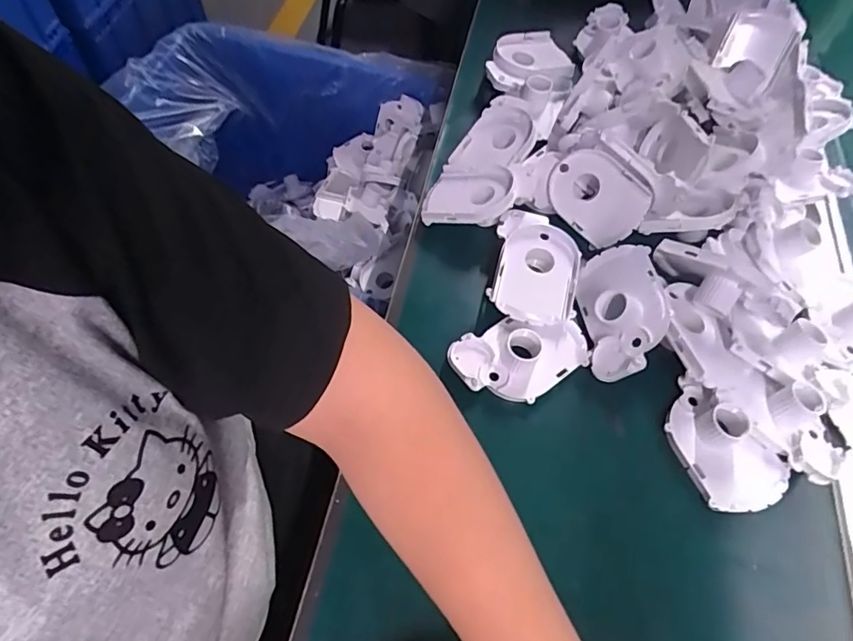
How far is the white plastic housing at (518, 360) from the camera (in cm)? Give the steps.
Opposite edges: (463, 382), (582, 334)
True size ≈ 9.9 cm
Size in pixels = √((582 − 463)² + (382 − 334)²) = 128 px
Focal length ≈ 530 px
Distance from the camera = focal length × true size / size in pixels = 530 × 9.9 / 128 = 41.0 cm
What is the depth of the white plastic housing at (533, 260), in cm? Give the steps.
Opposite edges: (533, 213), (533, 322)
True size ≈ 8.9 cm
Size in pixels = 322 − 213 = 109 px
Distance from the camera = focal length × true size / size in pixels = 530 × 8.9 / 109 = 43.3 cm
